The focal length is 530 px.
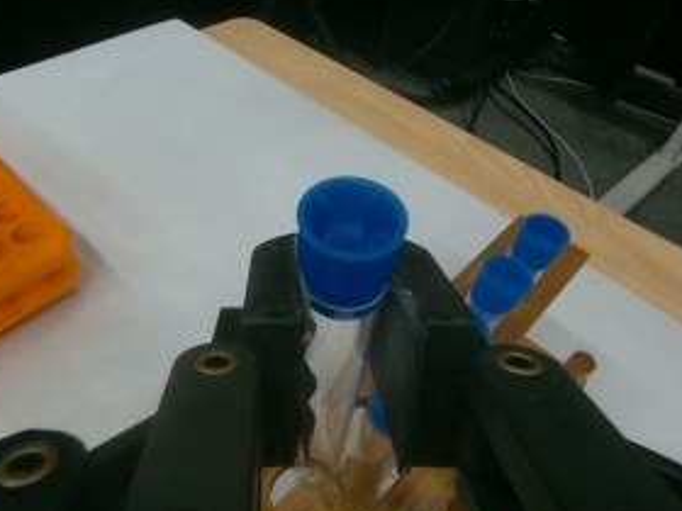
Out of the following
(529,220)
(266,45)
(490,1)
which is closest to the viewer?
(529,220)

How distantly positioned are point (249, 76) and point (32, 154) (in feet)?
0.671

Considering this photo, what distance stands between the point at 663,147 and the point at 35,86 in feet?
5.313

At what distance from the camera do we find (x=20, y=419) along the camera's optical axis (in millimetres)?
243

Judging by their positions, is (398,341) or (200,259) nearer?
(398,341)

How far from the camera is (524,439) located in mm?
58

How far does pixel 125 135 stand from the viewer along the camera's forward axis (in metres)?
0.405

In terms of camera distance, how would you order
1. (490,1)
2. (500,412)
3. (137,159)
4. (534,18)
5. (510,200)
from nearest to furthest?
(500,412), (137,159), (510,200), (490,1), (534,18)

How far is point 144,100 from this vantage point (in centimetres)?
43.9

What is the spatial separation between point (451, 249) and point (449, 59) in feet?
4.377

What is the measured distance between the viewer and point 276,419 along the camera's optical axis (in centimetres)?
7.7

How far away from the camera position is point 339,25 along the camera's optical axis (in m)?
1.536

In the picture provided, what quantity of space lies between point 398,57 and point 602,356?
1381 mm

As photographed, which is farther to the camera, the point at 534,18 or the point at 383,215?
the point at 534,18

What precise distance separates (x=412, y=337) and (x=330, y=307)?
1.5cm

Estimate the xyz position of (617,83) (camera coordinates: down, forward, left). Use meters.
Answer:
(-0.464, 1.506, -0.740)

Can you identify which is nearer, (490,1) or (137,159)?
(137,159)

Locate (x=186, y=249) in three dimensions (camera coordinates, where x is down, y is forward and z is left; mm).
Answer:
(-4, 331, 100)

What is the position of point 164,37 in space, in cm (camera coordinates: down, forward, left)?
(-22.2, 51.9, 18.0)

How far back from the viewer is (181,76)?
0.473 metres

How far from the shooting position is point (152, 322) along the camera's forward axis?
0.291 m

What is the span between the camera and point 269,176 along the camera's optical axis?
39.1 cm

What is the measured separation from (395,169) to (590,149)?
4.608ft
